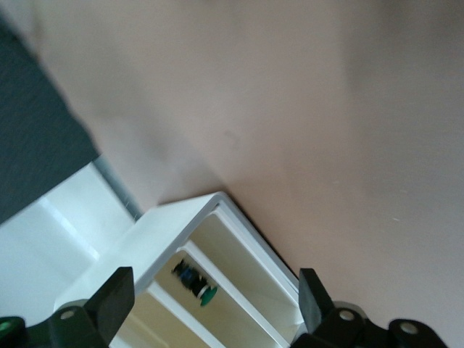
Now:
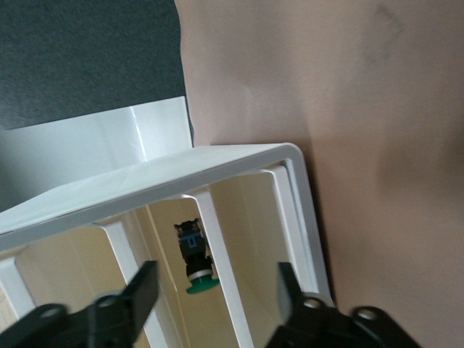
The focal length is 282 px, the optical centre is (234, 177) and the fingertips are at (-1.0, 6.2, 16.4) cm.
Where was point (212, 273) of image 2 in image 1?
[210, 285]
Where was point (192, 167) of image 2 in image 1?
[173, 230]
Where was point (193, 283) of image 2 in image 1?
[202, 298]
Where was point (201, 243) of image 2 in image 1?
[193, 273]
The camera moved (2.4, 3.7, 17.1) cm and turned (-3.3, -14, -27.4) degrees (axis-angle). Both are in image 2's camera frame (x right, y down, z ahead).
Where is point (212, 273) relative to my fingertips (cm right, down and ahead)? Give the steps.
In image 1: (210, 285)
Lens distortion: small
Corrected for the turn = (210, 285) rotated by (3.3, 14, 27.4) degrees = (234, 260)
Disparity in x = 234 - 212 = 22 px
Pixels from centre = 234 - 234 = 0 px
Depth = (focal length * move right - pixels from centre * move ahead) / disparity = (282 * 2.4 - 0 * 17.1) / 22 = (676.8 - 0) / 22 = 676.8 / 22 = 30.8 cm
Right of the camera = (x - centre x) * depth / focal length = (212 - 234) * 30.8 / 282 = -2.4 cm
Down from the camera = (y - centre y) * depth / focal length = (273 - 177) * 30.8 / 282 = 10.5 cm
Offset = (right, down, depth) - fingertips = (-2.4, 10.5, 30.8) - (-1.0, 6.2, 16.4) = (-1.4, 4.3, 14.4) cm
Between the fingers? no
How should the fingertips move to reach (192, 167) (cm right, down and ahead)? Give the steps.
In image 1: (173, 230)
Lens distortion: small
Corrected for the turn = (173, 230) rotated by (3.3, 14, 27.4) degrees = (227, 196)
Disparity in x = 227 - 192 = 35 px
Pixels from centre = 227 - 234 = -7 px
Depth = (focal length * move right - pixels from centre * move ahead) / disparity = (282 * 2.4 - (-7) * 17.1) / 35 = (676.8 - (-119.7)) / 35 = 796.5 / 35 = 22.8 cm
Right of the camera = (x - centre x) * depth / focal length = (192 - 234) * 22.8 / 282 = -3.4 cm
Down from the camera = (y - centre y) * depth / focal length = (167 - 177) * 22.8 / 282 = -0.8 cm
Offset = (right, down, depth) - fingertips = (-3.4, -0.8, 22.8) - (-1.0, 6.2, 16.4) = (-2.4, -7.0, 6.4) cm
Between the fingers? no
